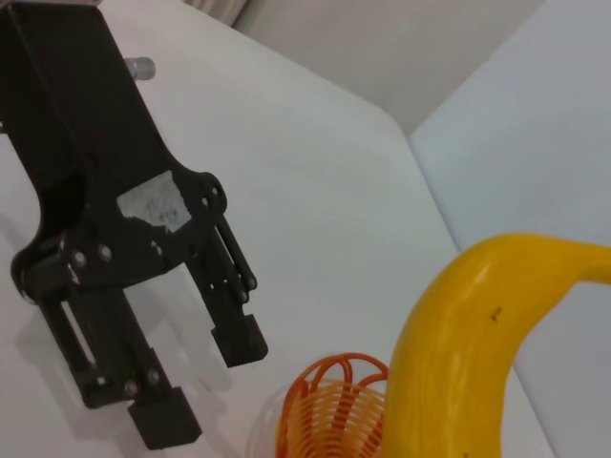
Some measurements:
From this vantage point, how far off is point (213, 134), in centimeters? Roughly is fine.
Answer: 39 cm.
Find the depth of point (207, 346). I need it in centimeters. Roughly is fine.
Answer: 28 cm.
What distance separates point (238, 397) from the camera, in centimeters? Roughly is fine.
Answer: 28 cm.
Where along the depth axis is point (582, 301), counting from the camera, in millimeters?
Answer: 482 mm.
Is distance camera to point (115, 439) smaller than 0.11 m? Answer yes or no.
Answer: No.
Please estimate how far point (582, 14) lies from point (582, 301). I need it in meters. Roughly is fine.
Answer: 0.26 m.
